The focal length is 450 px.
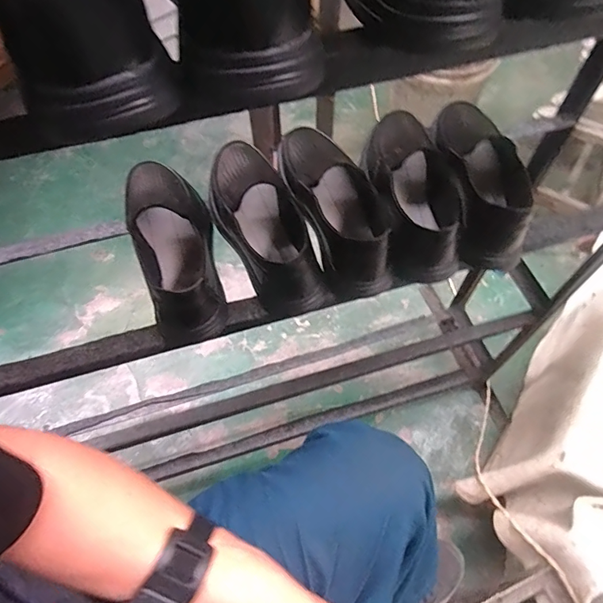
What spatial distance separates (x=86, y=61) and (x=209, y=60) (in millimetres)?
60

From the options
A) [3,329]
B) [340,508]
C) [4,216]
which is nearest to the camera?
[340,508]

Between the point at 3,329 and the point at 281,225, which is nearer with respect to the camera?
the point at 281,225

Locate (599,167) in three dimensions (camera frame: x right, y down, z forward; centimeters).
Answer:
(100.3, -45.2, 152.7)

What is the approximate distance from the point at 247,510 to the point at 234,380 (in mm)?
719

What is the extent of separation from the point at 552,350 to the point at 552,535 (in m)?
0.501

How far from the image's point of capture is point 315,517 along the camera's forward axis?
384 mm

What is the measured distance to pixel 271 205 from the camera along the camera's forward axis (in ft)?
2.004

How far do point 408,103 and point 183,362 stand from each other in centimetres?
104.5

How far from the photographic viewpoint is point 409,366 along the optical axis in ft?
3.996

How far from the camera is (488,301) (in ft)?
4.368

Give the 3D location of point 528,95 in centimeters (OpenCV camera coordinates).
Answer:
(90.9, -82.3, 181.8)

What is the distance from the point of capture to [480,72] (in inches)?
52.14

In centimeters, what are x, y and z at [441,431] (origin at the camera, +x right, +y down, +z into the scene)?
(35.1, 32.5, 113.8)

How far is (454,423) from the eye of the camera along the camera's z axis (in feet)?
3.779

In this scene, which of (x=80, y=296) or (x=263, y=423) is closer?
(x=263, y=423)

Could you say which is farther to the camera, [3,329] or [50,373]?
[3,329]

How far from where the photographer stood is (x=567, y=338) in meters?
1.089

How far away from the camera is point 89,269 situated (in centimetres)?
135.8

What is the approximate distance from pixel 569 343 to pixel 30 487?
3.644 feet

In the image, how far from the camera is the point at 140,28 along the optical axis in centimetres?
22.1

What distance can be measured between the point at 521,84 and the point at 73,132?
2070 millimetres

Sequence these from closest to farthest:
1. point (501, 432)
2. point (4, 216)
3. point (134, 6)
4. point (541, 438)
point (134, 6) → point (541, 438) → point (501, 432) → point (4, 216)
